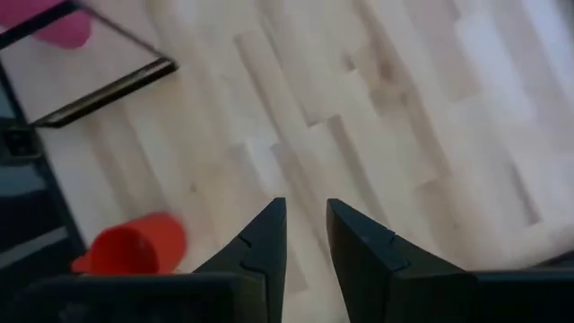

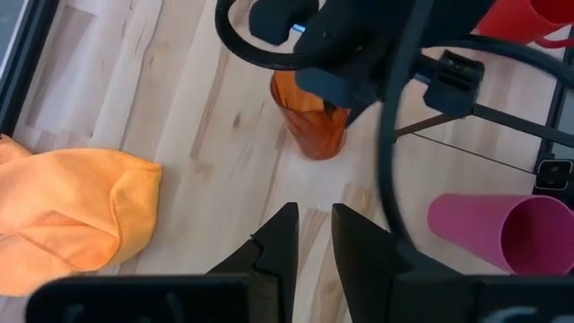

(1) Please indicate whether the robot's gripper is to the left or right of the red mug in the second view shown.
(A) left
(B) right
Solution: (A)
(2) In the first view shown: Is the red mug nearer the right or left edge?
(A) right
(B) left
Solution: (B)
